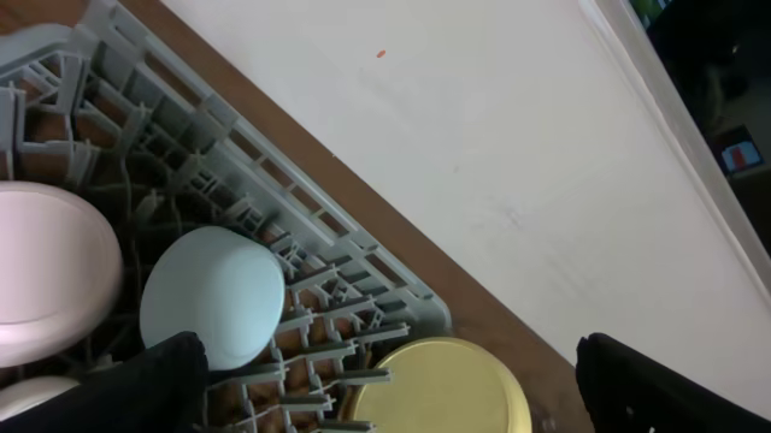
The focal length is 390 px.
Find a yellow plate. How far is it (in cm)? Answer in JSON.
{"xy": [453, 391], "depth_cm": 38.2}
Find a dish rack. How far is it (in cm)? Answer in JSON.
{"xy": [122, 132], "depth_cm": 34.8}
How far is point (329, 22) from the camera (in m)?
0.432
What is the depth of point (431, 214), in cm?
61.5
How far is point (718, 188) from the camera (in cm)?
48.2
